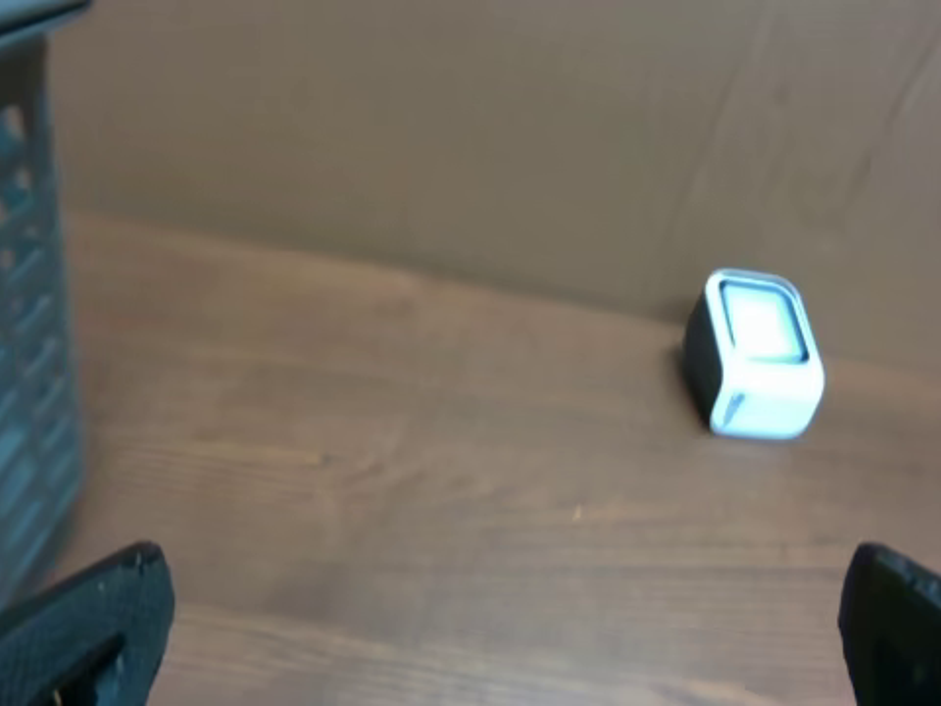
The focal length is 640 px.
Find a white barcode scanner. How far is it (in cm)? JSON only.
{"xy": [753, 365], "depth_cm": 50.3}
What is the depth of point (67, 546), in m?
0.340
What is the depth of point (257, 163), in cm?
59.5
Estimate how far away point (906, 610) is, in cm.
7.8
